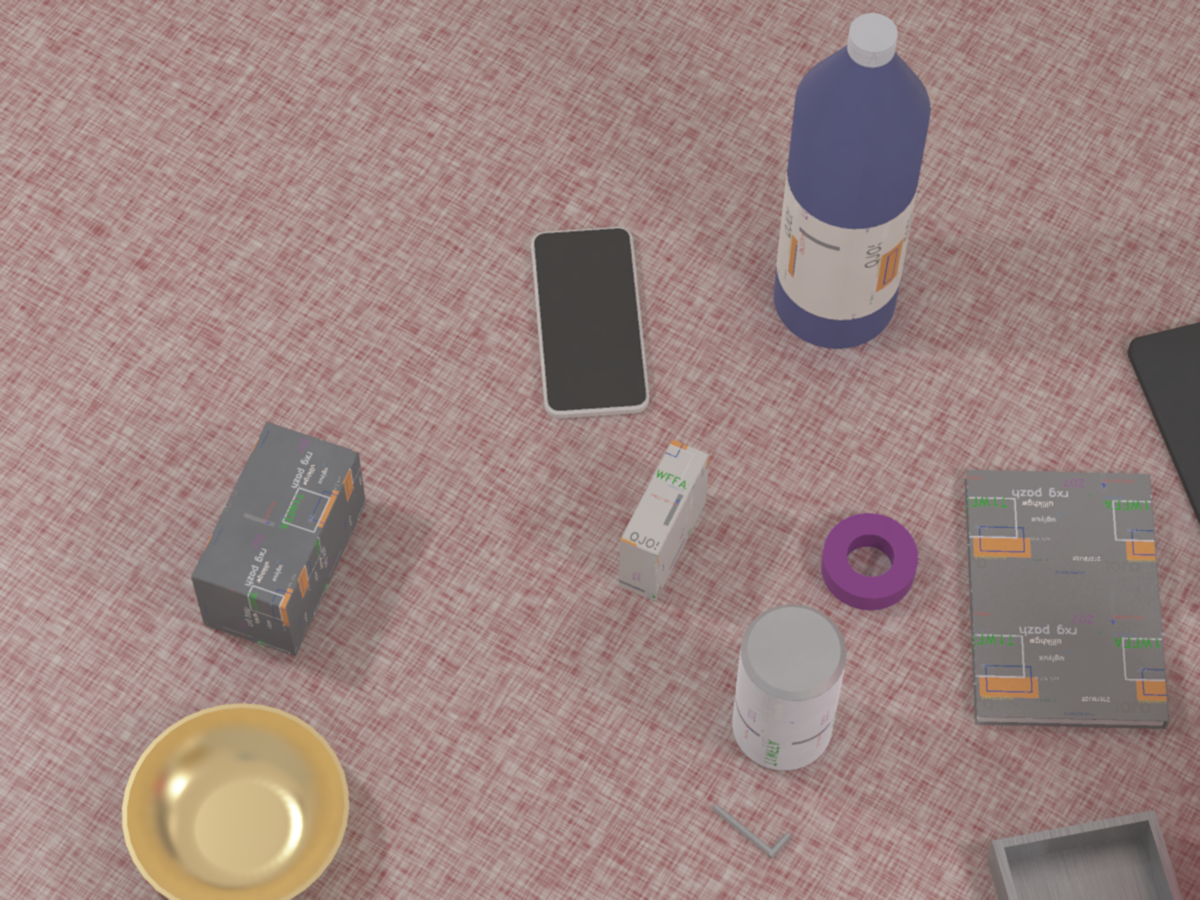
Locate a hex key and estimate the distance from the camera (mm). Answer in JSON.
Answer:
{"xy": [752, 836], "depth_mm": 1861}

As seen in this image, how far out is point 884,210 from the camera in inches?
74.56

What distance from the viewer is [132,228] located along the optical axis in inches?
82.20

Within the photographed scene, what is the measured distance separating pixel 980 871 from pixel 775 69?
64.4 cm

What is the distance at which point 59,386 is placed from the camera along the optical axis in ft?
6.641

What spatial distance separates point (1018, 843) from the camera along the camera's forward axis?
6.012ft

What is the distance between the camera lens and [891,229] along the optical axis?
6.304ft

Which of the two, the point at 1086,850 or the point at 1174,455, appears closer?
the point at 1086,850

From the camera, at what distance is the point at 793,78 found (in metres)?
2.155

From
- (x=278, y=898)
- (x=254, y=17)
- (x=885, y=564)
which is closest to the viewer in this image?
(x=278, y=898)

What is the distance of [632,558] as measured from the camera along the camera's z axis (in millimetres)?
1906

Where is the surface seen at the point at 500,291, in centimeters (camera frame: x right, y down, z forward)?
(-7.1, -11.3, 206.4)

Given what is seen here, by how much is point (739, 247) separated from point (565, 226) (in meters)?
0.127

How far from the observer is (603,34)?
2174 millimetres

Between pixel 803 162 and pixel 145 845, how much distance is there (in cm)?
61.0

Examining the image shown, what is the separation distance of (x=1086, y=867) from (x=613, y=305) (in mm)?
517

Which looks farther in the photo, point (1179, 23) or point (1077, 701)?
point (1179, 23)

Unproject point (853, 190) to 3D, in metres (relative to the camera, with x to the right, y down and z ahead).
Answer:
(0.164, -0.168, 1.867)
